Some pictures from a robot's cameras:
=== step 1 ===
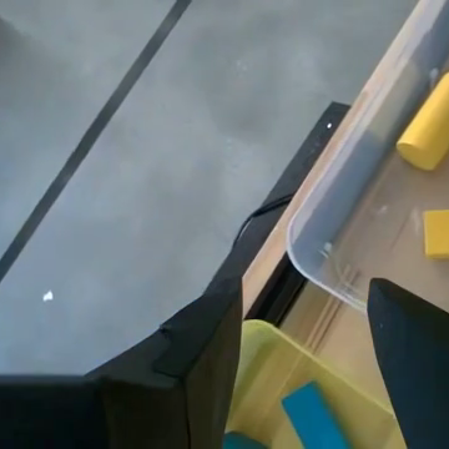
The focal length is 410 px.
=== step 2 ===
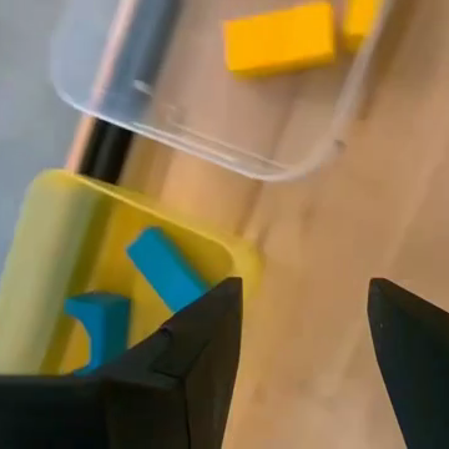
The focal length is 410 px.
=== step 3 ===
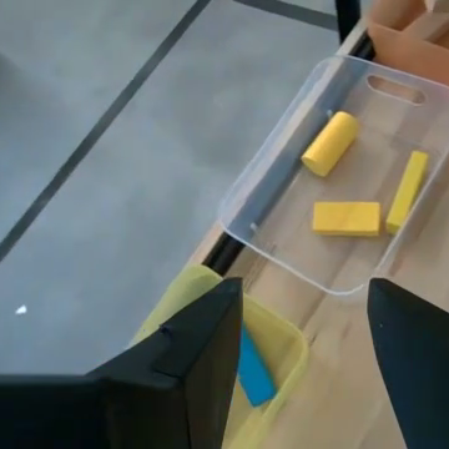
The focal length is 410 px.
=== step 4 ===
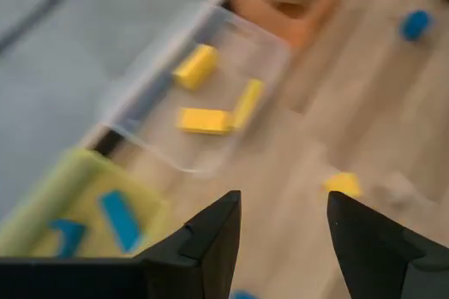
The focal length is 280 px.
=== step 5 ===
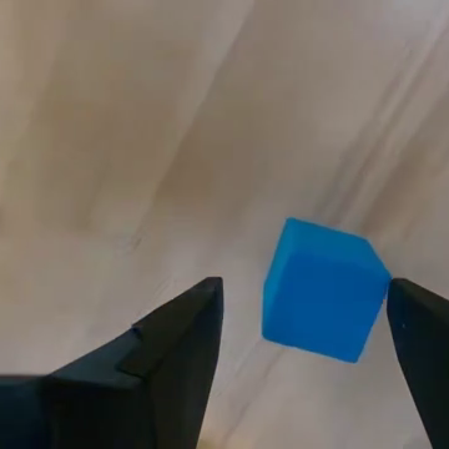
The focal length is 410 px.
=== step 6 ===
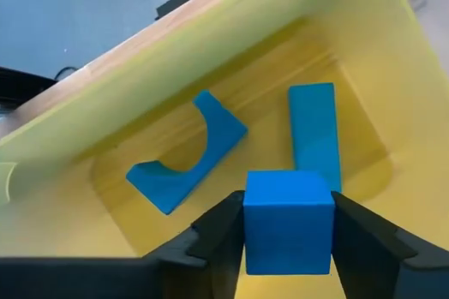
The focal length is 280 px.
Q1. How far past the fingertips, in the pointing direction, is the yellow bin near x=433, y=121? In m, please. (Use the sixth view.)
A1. 0.020 metres

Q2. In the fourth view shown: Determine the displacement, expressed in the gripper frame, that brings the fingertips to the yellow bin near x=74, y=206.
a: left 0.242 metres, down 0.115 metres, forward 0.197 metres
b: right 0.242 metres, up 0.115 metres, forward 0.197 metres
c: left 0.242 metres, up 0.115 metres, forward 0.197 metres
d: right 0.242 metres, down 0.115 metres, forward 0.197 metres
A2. a: left 0.242 metres, down 0.115 metres, forward 0.197 metres

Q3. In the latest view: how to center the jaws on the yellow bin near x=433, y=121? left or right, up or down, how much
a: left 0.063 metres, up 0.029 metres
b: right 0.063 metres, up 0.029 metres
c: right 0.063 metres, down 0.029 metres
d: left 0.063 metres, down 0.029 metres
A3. b: right 0.063 metres, up 0.029 metres

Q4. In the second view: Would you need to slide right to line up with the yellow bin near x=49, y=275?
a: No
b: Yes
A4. a: No

